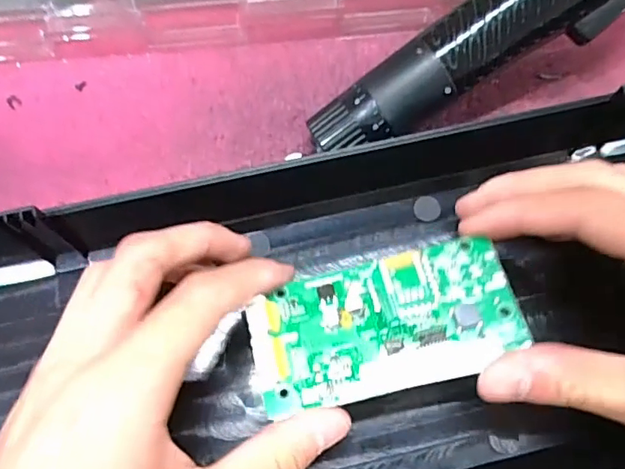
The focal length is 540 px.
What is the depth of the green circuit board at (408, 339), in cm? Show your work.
Edges: (252, 354), (513, 294)
Actual size ≈ 9.7 cm
Size in the image = √((513 - 252)² + (354 - 294)²) = 268 px
Depth = focal length · actual size / size in the image = 540 · 9.7 / 268 = 19.5 cm
